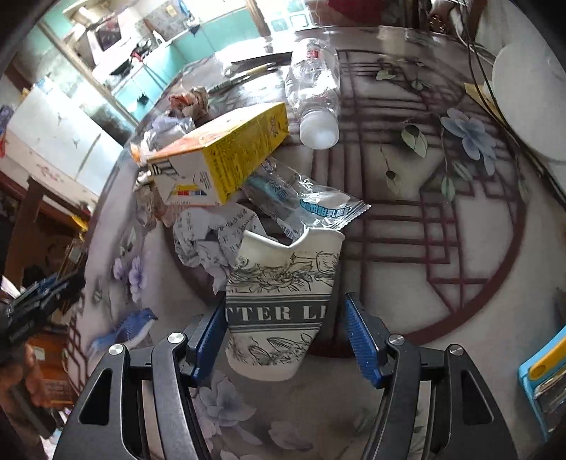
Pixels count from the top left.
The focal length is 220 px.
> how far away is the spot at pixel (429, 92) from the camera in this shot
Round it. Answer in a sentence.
It's 18 centimeters away.
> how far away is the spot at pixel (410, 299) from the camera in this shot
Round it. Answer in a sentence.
It's roughly 13 centimeters from the lens.
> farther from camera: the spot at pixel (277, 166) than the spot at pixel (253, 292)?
yes
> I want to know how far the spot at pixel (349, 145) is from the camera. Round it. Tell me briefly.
Depth: 18 centimeters.
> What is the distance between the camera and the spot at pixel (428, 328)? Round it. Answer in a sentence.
It's roughly 11 centimeters from the lens.
